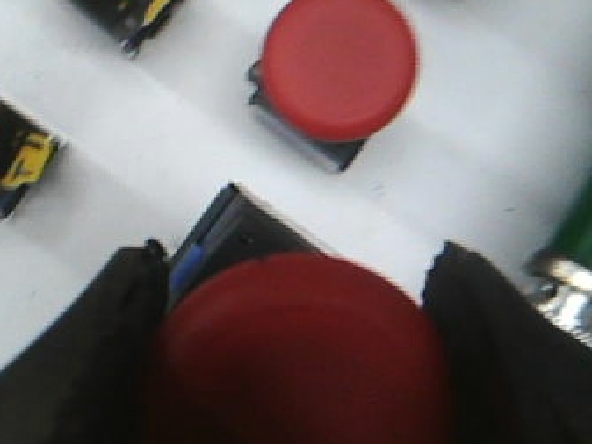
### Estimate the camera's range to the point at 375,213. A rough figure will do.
I'd say 0.28 m.

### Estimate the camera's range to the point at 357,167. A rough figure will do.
I'd say 0.28 m.

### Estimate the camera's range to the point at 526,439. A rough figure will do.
I'd say 0.09 m.

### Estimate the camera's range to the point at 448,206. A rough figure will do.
I'd say 0.28 m.

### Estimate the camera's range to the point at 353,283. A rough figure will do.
I'd say 0.11 m.

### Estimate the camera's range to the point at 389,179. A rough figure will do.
I'd say 0.28 m.

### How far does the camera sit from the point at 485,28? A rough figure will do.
0.28 m.

